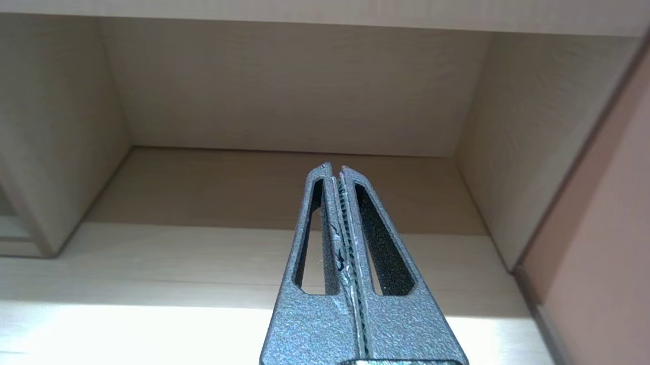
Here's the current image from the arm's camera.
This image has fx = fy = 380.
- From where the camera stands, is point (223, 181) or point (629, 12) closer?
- point (629, 12)
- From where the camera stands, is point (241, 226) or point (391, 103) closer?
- point (241, 226)
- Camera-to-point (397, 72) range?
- 1193 millimeters
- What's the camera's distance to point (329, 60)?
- 1169 millimeters
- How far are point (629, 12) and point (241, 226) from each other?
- 929 millimeters
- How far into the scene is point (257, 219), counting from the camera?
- 1100 millimeters
